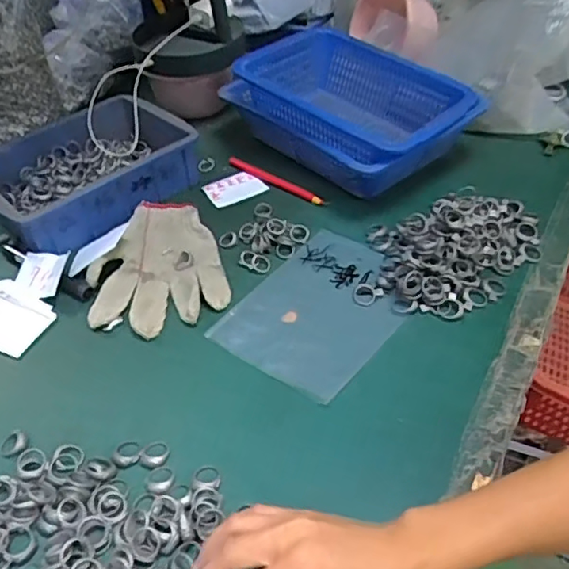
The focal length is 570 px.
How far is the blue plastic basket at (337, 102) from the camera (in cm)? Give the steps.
Opposite edges: (246, 54), (439, 158)
True size ≈ 28.5 cm
Size in pixels = √((439 − 246)² + (158 − 54)²) = 219 px
Depth = focal length × true size / size in pixels = 570 × 28.5 / 219 = 74.2 cm
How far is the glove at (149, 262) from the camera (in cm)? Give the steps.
Opposite edges: (86, 276), (227, 277)
True size ≈ 15.3 cm
Size in pixels = √((227 − 86)² + (277 − 276)²) = 141 px
Depth = focal length × true size / size in pixels = 570 × 15.3 / 141 = 61.9 cm
